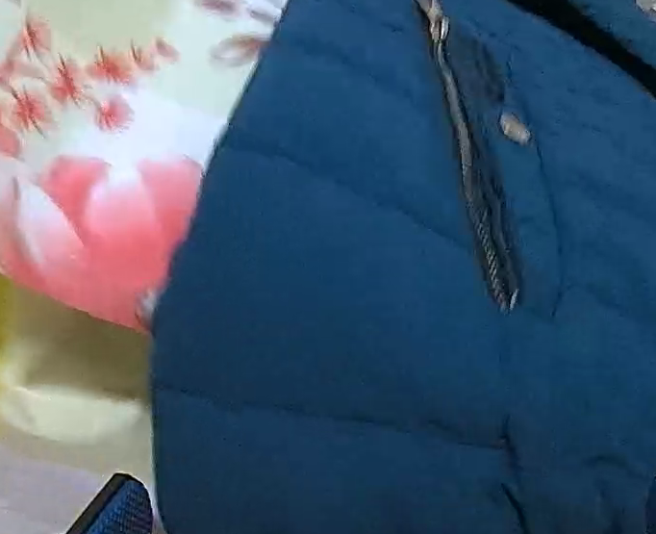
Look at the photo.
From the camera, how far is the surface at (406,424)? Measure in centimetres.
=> 11.4
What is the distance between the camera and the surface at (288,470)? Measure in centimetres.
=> 10.5
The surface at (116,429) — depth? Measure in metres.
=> 0.126
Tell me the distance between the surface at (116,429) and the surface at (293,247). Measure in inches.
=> 2.3
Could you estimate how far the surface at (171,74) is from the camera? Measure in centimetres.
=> 16.2
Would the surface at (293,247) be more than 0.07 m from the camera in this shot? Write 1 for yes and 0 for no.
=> 1
